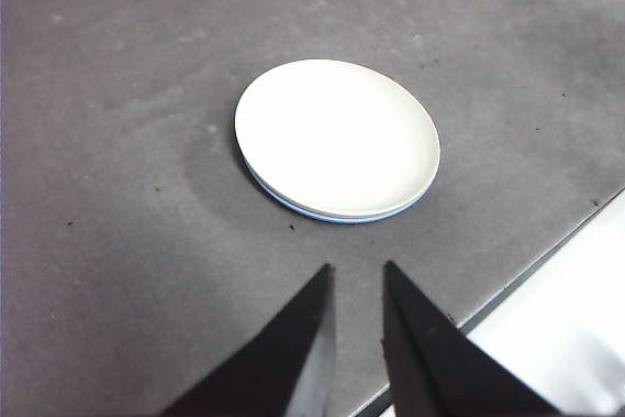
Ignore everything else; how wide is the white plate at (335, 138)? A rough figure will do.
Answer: Around 20 centimeters
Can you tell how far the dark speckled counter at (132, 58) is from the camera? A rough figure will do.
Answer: Around 54 centimeters
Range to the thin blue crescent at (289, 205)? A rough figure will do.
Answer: Around 45 centimeters
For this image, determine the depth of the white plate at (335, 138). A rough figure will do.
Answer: Around 51 centimeters
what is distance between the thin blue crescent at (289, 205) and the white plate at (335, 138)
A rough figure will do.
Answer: Around 9 centimeters
